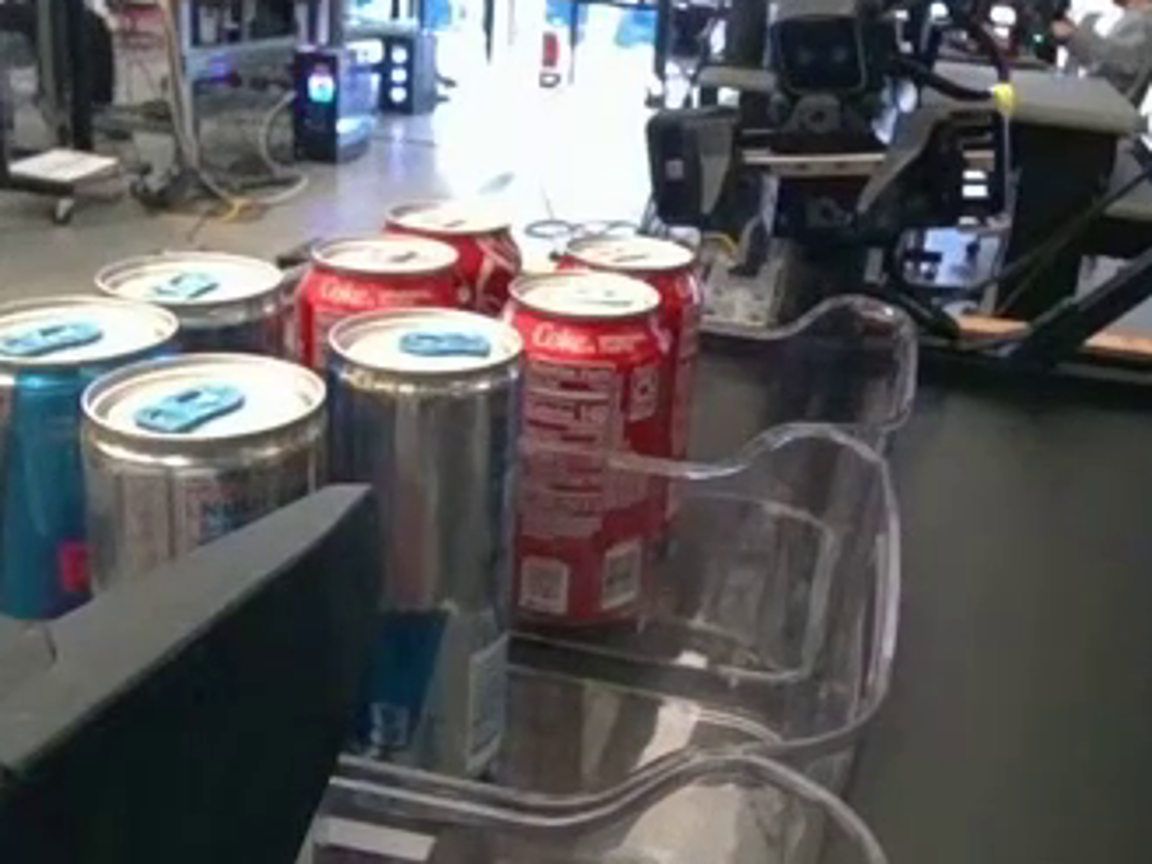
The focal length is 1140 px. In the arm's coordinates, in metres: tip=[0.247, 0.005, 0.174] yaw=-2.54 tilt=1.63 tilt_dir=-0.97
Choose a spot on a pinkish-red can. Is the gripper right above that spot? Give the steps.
Pinkish-red can: at (456, 222)
Going straight down, the gripper lands: below the picture
Gap right in the picture ≈ -0.109 m
Gap up in the picture ≈ 0.380 m
Picture right, in the arm's axes = (cos(yaw), sin(yaw)) = (cos(-2.54), sin(-2.54)) = (-0.824, -0.566)
Picture up, in the arm's axes = (-sin(yaw), cos(yaw)) = (0.566, -0.824)
Move = gap right · picture right + gap up · picture up = -0.109 · (-0.824, -0.566) + 0.380 · (0.566, -0.824) = (0.305, -0.251) m
New position = tip + move = (0.247, 0.005) + (0.305, -0.251) = (0.552, -0.246) m
Distance to move = √(0.305² + (-0.251)²) = 0.395 m
Lined up (within 0.02 m)? 0.395 ≥ 0.02, so no
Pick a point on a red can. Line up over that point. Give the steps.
Red can: at (583, 313)
Going straight down, the gripper lands: below the picture
Gap right in the picture ≈ -0.046 m
Gap up in the picture ≈ 0.284 m
Picture right, in the arm's axes = (cos(yaw), sin(yaw)) = (cos(-2.54), sin(-2.54)) = (-0.824, -0.566)
Picture up, in the arm's axes = (-sin(yaw), cos(yaw)) = (0.566, -0.824)
Move = gap right · picture right + gap up · picture up = -0.046 · (-0.824, -0.566) + 0.284 · (0.566, -0.824) = (0.199, -0.208) m
New position = tip + move = (0.247, 0.005) + (0.199, -0.208) = (0.446, -0.203) m
Distance to move = √(0.199² + (-0.208)²) = 0.288 m
Lined up to begin with (within 0.02 m)? 0.288 ≥ 0.02, so no
